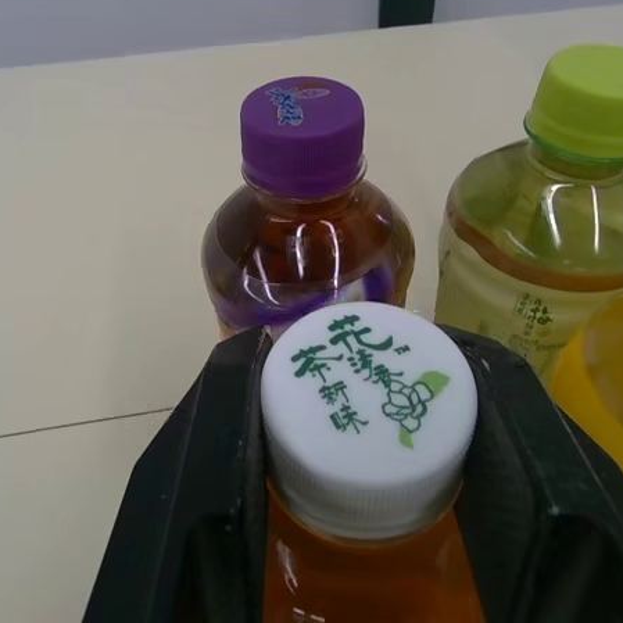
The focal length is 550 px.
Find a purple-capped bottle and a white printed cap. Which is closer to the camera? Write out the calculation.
Purple-capped bottle: pixel (303, 222), depth: about 13.6 cm
White printed cap: pixel (368, 407), depth: about 7.3 cm
Depths: 7.3 < 13.6
Closer to the camera: white printed cap
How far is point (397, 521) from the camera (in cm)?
7.1
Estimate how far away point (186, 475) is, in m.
0.06
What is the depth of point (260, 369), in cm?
8.2
